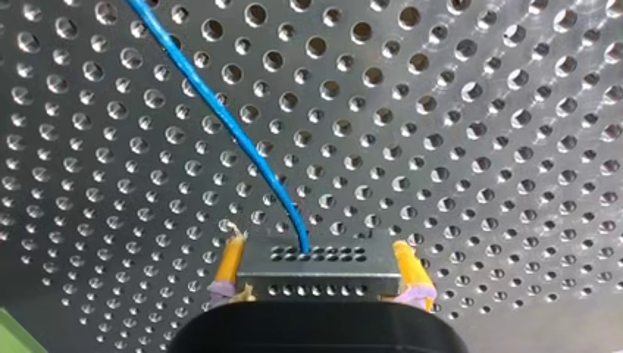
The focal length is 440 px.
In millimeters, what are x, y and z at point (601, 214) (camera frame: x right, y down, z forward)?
(153, 13, 235)

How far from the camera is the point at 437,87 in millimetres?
197

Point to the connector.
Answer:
(319, 269)

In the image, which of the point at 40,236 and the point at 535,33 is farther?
the point at 40,236

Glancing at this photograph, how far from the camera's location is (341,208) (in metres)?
0.24

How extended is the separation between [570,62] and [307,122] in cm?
11.6

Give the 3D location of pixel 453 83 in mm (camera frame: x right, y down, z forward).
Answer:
(62, -47, 195)

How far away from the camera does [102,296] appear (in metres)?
0.29

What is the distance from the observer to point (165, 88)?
203 mm

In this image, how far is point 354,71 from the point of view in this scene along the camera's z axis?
7.61 inches

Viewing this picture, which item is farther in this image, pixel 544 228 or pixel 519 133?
pixel 544 228

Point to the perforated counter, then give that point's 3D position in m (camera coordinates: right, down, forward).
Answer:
(476, 147), at (0.079, -0.020, 0.214)

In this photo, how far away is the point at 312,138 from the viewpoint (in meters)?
0.22

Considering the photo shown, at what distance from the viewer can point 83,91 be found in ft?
0.67

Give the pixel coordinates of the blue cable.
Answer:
(221, 116)

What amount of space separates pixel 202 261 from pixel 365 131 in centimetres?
12.8

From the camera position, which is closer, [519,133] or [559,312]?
[519,133]

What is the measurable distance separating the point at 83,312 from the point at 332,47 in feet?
0.80

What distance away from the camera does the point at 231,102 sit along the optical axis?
0.674 feet

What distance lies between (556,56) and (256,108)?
132mm
